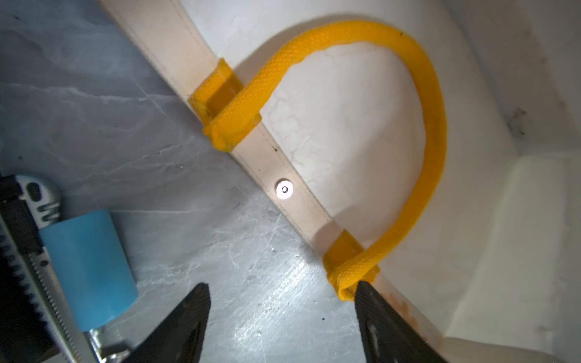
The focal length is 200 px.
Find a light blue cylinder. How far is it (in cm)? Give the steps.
Pixel: (81, 240)
Endpoints: (72, 218), (110, 320)
Size in the image = √((110 - 72)² + (320 - 218)²) = 109 px
Real size ≈ 5.8 cm
Depth = focal length × real size / size in the image = 200 × 5.8 / 109 = 10.6 cm
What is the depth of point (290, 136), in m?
0.158
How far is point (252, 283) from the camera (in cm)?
16.2
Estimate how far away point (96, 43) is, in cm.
13.1
